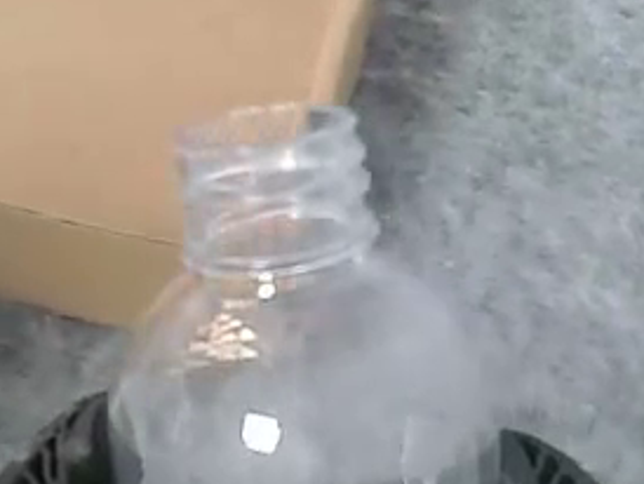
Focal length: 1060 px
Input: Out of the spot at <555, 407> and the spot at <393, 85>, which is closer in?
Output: the spot at <555, 407>
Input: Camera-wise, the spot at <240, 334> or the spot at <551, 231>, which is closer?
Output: the spot at <240, 334>
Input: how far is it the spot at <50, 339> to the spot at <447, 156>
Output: 10.7 cm
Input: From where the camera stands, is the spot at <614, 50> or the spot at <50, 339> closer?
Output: the spot at <50, 339>
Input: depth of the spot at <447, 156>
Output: 26.8 cm
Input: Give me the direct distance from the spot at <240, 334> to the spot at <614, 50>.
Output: 19.6 cm
